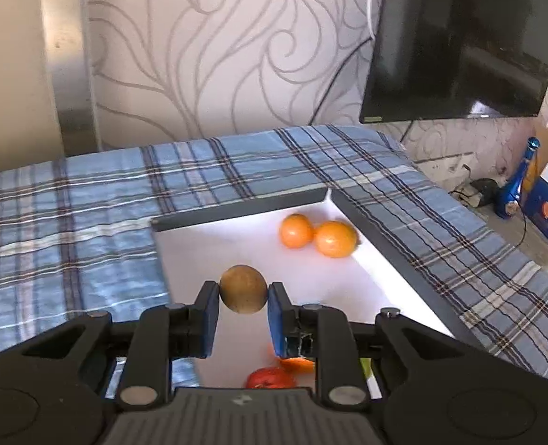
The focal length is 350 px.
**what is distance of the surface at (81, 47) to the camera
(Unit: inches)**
13.9 inches

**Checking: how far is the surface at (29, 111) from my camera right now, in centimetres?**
37.2 centimetres

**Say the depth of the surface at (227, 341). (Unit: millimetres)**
234 millimetres

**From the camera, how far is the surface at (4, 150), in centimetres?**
38.4 centimetres

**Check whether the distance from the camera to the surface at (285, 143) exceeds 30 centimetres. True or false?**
true

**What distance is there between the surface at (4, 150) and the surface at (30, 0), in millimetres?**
215 millimetres

